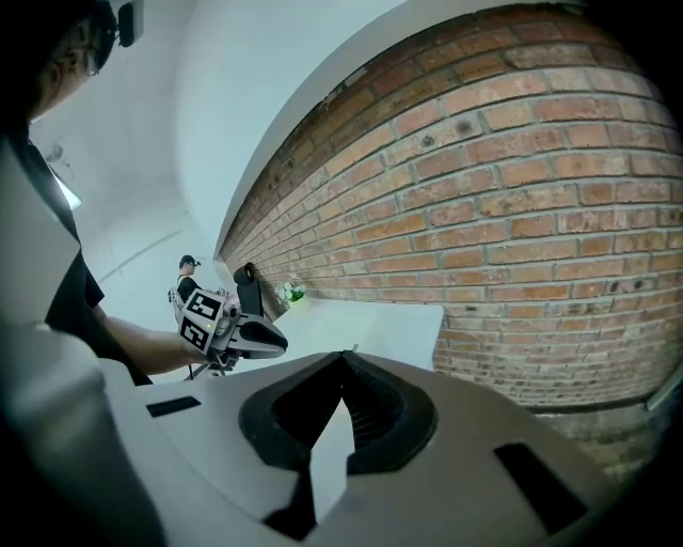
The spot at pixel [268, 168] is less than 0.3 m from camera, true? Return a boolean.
False

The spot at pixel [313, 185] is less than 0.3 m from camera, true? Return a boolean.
False

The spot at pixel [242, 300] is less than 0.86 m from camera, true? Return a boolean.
False

